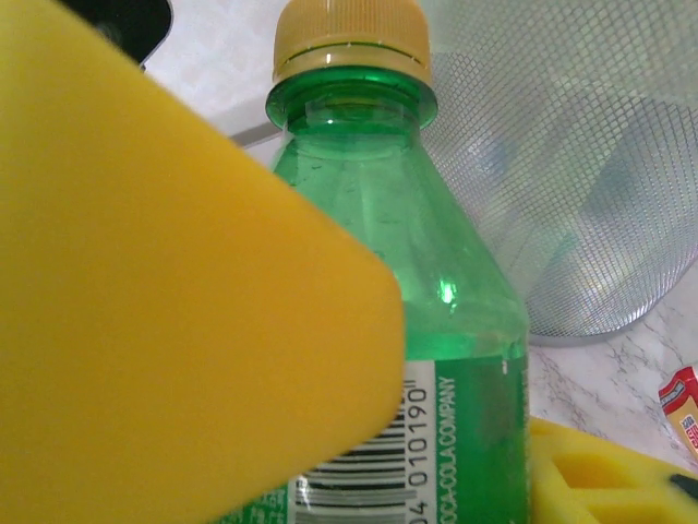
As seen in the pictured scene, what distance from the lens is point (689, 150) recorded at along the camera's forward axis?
183 mm

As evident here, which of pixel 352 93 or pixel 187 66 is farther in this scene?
pixel 187 66

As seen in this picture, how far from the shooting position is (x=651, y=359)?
1.012ft

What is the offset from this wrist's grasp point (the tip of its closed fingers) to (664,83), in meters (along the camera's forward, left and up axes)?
(0.065, -0.117, 0.104)

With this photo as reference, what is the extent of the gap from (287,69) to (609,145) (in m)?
0.171

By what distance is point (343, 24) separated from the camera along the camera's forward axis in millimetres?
70

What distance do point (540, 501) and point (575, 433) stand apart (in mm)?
21

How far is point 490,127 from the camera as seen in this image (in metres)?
0.215

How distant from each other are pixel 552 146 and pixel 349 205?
17.6 centimetres

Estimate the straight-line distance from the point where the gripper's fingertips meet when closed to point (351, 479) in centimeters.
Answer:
4.7

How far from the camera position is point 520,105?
0.195 m

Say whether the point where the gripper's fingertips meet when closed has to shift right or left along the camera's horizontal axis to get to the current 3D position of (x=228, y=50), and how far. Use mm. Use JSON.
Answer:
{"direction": "left", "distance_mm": 153}

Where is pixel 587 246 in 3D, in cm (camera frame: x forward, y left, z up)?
(23.8, -13.3, 1.1)

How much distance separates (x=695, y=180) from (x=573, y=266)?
0.244 ft

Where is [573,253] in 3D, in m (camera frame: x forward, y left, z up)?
(0.245, -0.129, 0.007)

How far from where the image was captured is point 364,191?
6.4 centimetres

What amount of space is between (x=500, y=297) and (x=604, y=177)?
18.0cm

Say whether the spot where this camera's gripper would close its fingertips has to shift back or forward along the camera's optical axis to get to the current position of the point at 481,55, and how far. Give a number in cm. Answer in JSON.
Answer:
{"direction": "forward", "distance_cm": 9.7}

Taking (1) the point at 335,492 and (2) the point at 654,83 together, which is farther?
(2) the point at 654,83

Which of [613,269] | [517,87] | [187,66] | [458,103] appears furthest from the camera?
[187,66]

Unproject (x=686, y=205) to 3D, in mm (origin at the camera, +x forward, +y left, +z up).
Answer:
(211, -168, 30)

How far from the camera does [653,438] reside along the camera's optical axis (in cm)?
27.2

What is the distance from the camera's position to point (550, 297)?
28.0cm

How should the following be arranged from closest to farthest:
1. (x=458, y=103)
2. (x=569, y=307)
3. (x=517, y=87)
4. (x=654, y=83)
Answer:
(x=654, y=83) < (x=517, y=87) < (x=458, y=103) < (x=569, y=307)

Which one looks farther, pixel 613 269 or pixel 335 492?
pixel 613 269

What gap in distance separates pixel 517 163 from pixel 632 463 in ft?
0.587

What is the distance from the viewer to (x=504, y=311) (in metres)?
0.058
